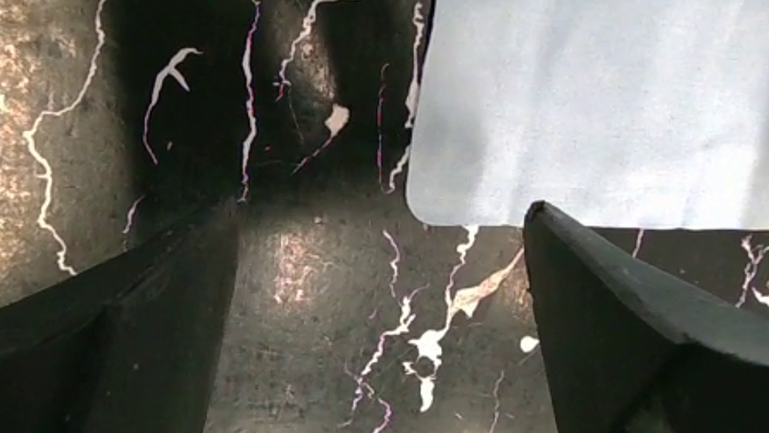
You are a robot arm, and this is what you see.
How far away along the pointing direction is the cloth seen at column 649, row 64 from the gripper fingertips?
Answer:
4.8 centimetres
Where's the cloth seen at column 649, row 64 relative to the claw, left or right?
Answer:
right
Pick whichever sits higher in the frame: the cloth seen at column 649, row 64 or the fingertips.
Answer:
the cloth seen at column 649, row 64
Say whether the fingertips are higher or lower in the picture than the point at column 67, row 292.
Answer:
higher
